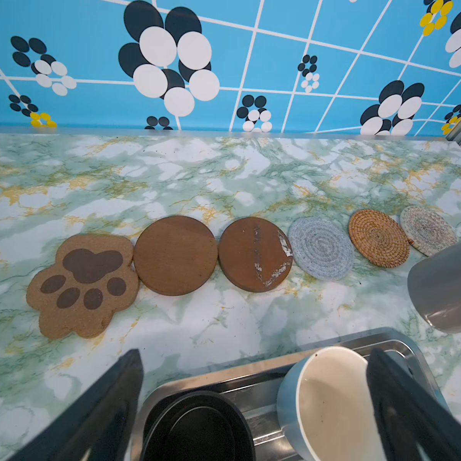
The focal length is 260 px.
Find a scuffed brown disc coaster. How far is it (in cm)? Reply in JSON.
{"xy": [177, 245], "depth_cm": 35.6}
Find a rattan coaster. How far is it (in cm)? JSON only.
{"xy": [379, 239], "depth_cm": 43.6}
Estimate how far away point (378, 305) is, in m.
0.373
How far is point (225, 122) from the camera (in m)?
0.542
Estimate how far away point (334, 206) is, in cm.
46.6
